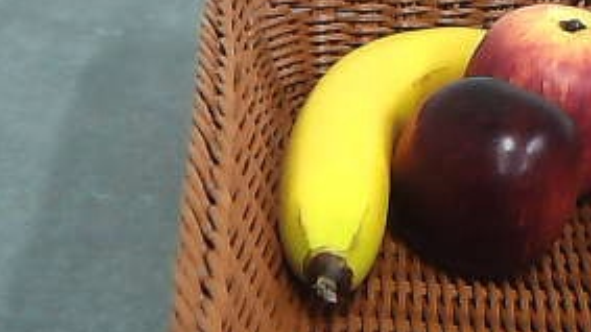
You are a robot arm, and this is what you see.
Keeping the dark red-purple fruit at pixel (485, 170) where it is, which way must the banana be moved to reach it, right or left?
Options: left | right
right
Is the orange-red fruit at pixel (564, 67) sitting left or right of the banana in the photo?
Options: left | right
right
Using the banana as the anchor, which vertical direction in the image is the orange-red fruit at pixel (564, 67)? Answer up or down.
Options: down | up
up
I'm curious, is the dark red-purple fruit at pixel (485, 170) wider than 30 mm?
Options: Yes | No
Yes
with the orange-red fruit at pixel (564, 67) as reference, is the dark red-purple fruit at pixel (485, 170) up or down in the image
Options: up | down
down
